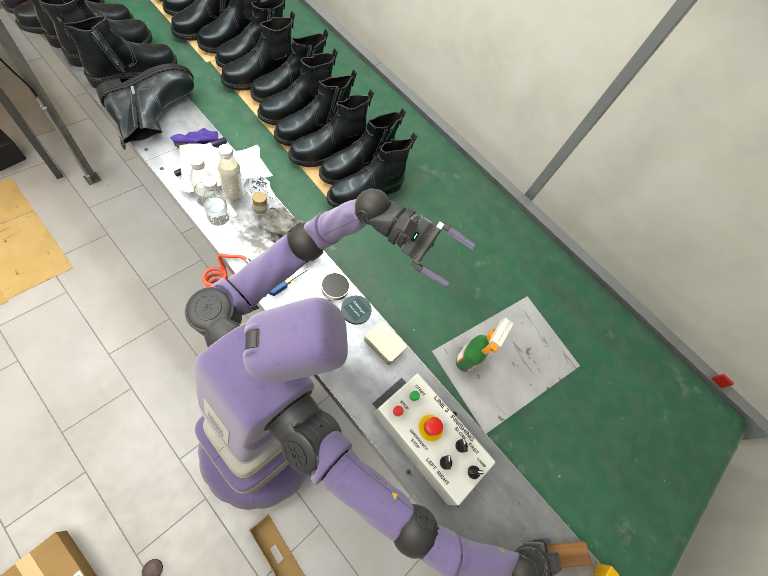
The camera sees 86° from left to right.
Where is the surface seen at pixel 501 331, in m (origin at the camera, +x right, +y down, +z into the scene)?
(0.254, 0.094, 0.886)

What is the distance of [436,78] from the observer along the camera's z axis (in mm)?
1900

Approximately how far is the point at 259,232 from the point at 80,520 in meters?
1.25

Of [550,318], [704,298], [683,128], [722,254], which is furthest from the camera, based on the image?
[704,298]

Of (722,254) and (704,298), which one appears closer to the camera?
(722,254)

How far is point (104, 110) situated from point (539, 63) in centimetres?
146.3

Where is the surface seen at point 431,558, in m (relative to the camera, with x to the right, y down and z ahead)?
(0.080, 0.455, 0.689)

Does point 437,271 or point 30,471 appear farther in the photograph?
point 30,471

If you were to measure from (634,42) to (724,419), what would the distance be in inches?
45.50

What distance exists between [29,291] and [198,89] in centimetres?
119.9

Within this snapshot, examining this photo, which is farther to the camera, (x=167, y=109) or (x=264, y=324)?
(x=167, y=109)

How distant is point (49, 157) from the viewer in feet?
6.20

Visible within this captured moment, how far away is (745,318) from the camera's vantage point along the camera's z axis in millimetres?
1462

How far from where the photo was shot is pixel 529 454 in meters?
1.01

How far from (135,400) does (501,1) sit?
2.07 meters

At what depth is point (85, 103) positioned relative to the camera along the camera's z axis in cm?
222.7

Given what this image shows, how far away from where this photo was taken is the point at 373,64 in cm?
152.1

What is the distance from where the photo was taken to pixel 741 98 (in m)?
1.15

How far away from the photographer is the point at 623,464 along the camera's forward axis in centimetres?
104.7

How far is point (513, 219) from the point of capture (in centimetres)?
134.4

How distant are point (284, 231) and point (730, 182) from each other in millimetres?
1372

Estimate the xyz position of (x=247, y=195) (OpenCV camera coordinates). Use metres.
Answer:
(-0.390, -0.264, 1.168)

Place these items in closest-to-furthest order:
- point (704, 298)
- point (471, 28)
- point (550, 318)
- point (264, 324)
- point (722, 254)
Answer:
point (264, 324), point (550, 318), point (722, 254), point (704, 298), point (471, 28)
